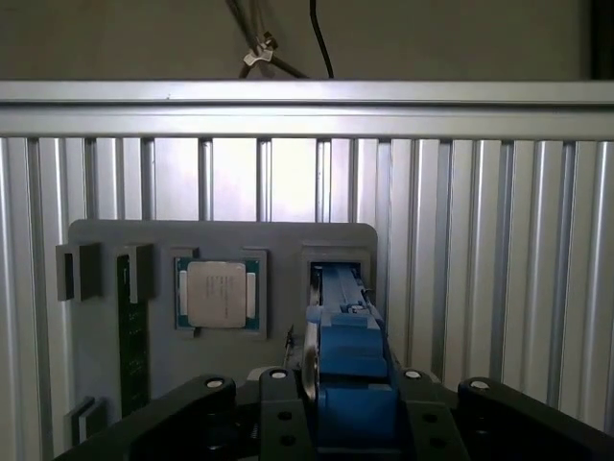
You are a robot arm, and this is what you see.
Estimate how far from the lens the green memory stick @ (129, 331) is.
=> 23 centimetres
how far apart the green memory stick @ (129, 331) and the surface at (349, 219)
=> 16 centimetres
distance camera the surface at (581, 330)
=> 25 centimetres
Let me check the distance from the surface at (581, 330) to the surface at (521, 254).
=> 7 centimetres
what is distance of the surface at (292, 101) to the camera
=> 25 centimetres
